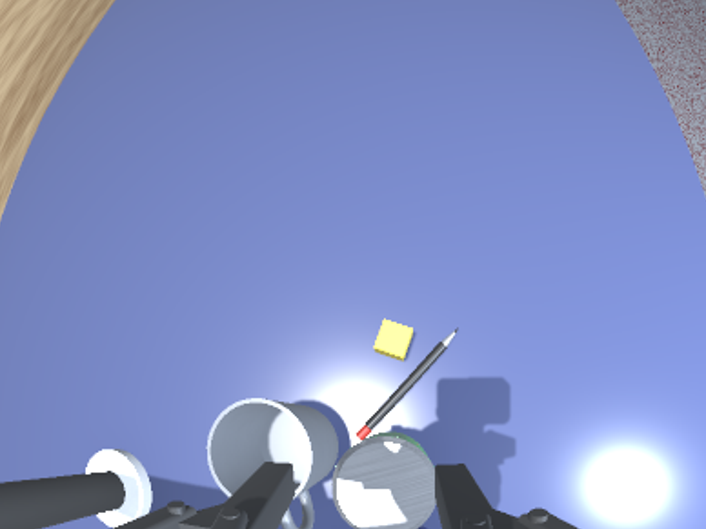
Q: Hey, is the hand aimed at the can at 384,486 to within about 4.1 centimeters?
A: No.
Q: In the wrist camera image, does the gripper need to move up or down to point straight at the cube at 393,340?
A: Up.
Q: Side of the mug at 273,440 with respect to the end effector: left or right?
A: Left.
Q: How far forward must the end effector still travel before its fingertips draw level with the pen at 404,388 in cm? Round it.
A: 25 centimeters.
